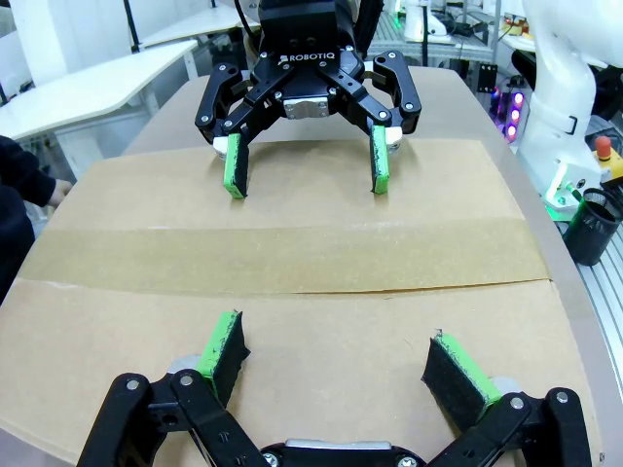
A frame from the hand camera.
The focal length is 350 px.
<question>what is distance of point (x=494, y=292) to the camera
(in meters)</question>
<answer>0.161</answer>
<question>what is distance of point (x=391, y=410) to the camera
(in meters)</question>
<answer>0.128</answer>
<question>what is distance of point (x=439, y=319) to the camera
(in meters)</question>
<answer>0.155</answer>
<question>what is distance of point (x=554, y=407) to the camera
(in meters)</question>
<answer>0.079</answer>
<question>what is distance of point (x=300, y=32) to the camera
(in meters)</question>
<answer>0.211</answer>
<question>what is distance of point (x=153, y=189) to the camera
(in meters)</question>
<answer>0.248</answer>
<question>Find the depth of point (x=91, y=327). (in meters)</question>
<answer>0.165</answer>
